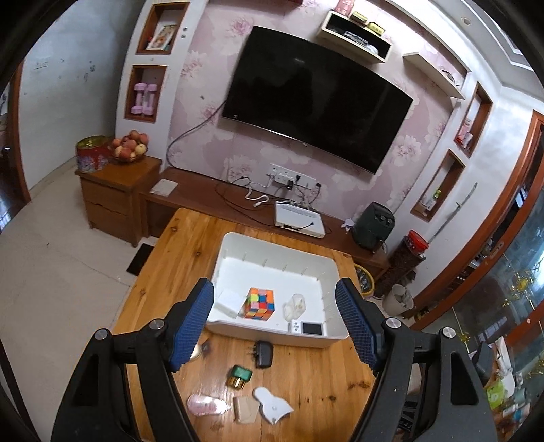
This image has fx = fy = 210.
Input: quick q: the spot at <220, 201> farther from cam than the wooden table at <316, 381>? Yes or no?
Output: yes
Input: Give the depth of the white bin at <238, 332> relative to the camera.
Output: 13.9 inches
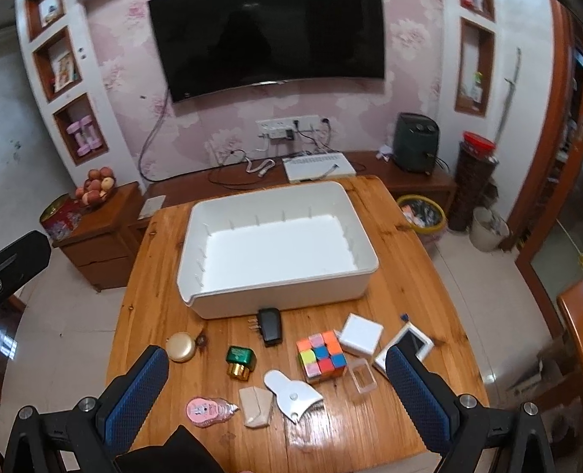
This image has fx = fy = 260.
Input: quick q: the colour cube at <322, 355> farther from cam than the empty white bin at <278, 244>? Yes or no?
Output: no
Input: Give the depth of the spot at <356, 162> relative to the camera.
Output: 52.4 inches
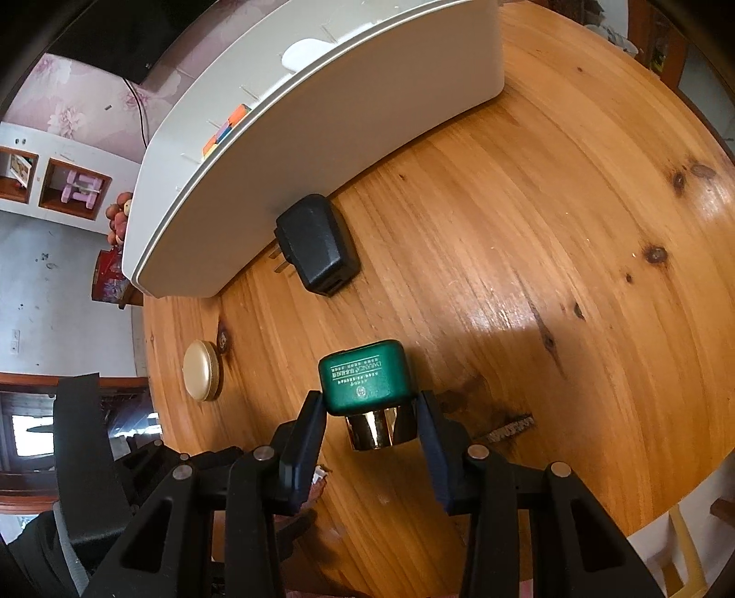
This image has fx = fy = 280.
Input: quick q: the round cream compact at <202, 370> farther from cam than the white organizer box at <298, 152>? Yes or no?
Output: yes
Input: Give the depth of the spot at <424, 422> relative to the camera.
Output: 3.7 inches
